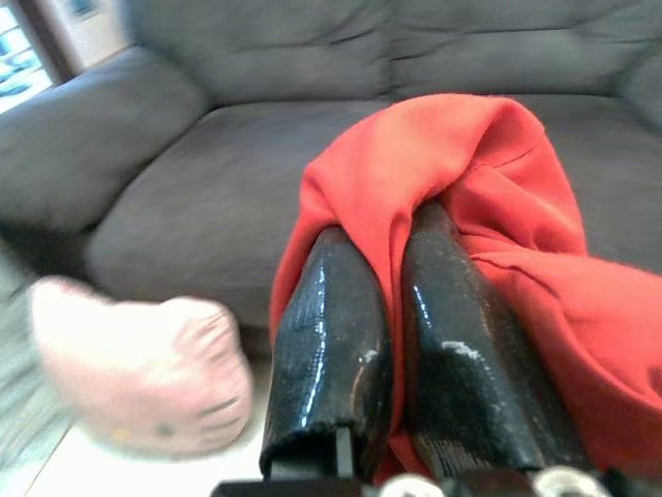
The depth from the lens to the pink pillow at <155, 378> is 0.703 m.
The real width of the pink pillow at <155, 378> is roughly 0.402 m.
